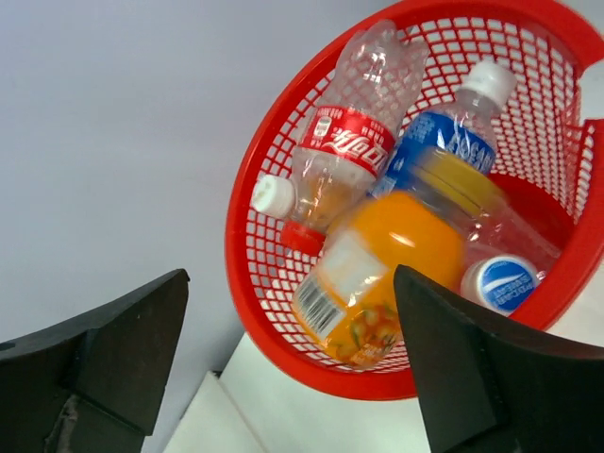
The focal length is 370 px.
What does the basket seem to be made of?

Red plastic

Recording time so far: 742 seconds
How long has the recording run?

742 seconds

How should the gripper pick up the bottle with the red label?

Grip it gently around the middle, since the thin plastic could crush.

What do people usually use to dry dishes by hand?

A dish towel

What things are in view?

A red basket holding several plastic bottles, with two dark gripper fingers in front.

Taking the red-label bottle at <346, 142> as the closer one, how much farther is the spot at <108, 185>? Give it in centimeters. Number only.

17.0

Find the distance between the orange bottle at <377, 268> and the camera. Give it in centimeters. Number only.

18.1

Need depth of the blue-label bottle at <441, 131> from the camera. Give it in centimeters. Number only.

21.6

